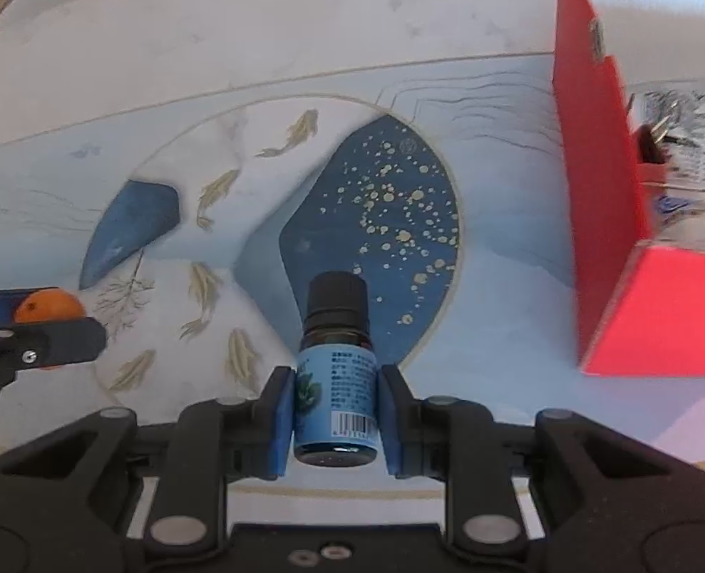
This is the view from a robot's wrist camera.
In camera coordinates, the tangerine near [46, 306] has a depth of 7.6 in.
For the small dark bottle near [336, 373] versus pixel [326, 140], closer to the camera is the small dark bottle near [336, 373].
Along the camera's viewing axis, pixel [448, 172] is 12.1 in out.
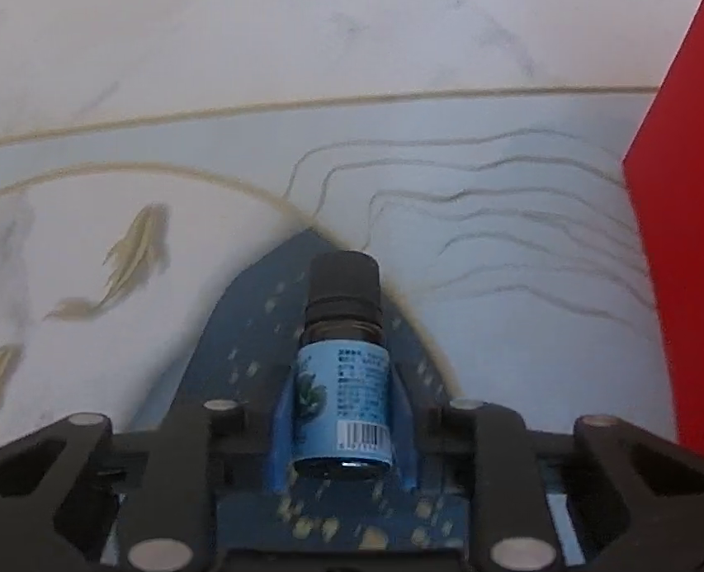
In camera coordinates, the pale blue printed mat near [523, 200] has a depth of 8.1 in.
For pixel [20, 415] versus the small dark bottle near [342, 366], closer to the camera is the small dark bottle near [342, 366].
Along the camera's viewing axis, pixel [414, 130] is 8.6 in out.
